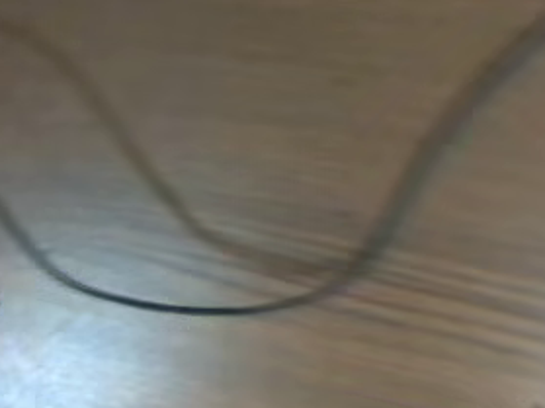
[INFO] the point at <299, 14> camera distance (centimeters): 28
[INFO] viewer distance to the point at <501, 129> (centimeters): 25
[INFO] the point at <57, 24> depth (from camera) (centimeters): 33
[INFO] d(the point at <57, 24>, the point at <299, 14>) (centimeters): 13
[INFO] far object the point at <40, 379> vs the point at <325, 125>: point at <40, 379>
